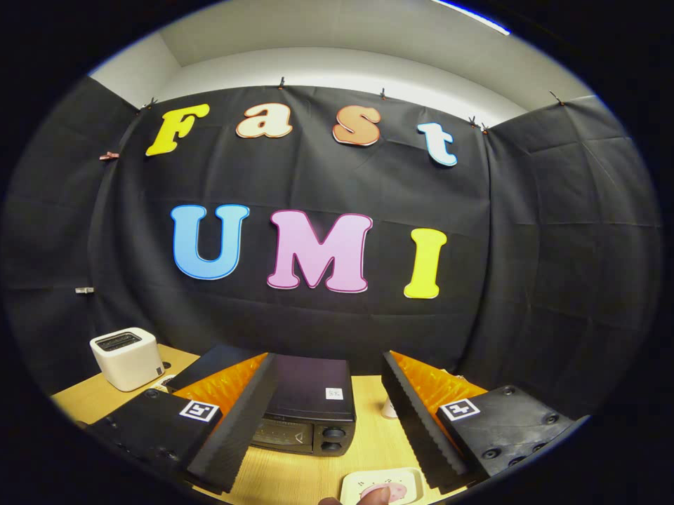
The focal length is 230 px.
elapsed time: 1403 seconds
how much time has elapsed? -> 1403 seconds have elapsed.
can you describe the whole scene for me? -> a gripper with black and orange jaws is pointed at a light wooden table that has a couple of kitchen appliances and a small tray on it. behind the table hangs a black curtain with big colourful letters spelling out two words, "fast" and "umi". a bit of someone's hand shows at the bottom by the tray.
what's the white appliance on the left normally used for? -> it looks like a toaster, so it's normally used for toasting slices of bread.
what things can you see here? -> there's a white toaster, a black toaster oven, a small light-coloured tray, a wooden table, a black curtain with colourful letters on it, and the gripper's two jaws.
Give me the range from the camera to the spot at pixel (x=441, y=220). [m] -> approx. 0.884 meters
